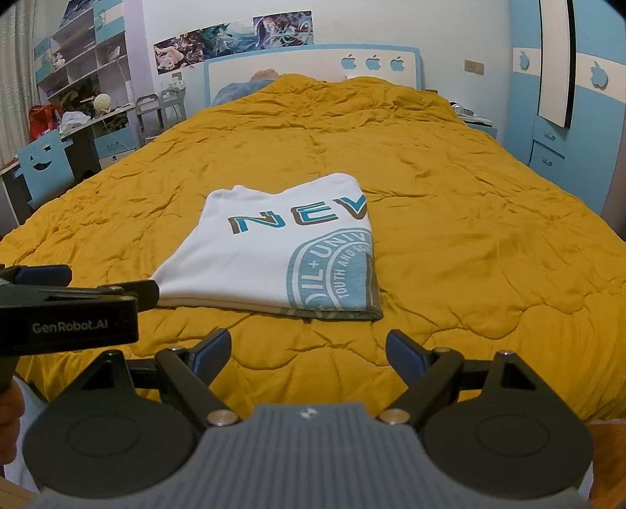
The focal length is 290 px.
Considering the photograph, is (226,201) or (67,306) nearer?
(67,306)

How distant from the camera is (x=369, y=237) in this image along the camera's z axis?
12.71 inches

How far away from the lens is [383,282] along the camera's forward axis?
0.284m

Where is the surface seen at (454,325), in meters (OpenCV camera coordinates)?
(0.122, 0.051, 0.219)

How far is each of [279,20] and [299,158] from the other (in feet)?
5.540

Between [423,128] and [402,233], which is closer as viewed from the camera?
[402,233]

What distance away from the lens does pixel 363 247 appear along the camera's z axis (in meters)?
0.295

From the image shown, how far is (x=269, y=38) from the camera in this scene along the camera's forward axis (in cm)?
161.1

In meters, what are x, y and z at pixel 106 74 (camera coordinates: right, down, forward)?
(-1.753, -1.637, 1.633)

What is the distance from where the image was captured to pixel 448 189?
50.1 centimetres

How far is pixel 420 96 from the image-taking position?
54.68 inches

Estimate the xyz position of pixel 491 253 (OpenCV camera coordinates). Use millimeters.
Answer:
(212, -12, 290)

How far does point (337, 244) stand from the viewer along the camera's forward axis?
11.58 inches

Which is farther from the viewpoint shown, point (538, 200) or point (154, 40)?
point (154, 40)

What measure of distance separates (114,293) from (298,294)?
16.3 centimetres

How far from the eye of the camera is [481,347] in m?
0.201

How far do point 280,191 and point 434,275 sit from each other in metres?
0.352

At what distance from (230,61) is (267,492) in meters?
2.332

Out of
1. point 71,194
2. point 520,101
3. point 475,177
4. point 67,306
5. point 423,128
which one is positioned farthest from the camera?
point 520,101

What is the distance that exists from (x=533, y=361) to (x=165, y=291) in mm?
350

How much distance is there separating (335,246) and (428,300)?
0.107m

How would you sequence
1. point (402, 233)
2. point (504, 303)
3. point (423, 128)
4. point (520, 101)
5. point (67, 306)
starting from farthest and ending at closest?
point (520, 101) → point (423, 128) → point (402, 233) → point (504, 303) → point (67, 306)

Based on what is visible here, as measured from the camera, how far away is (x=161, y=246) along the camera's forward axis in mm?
390
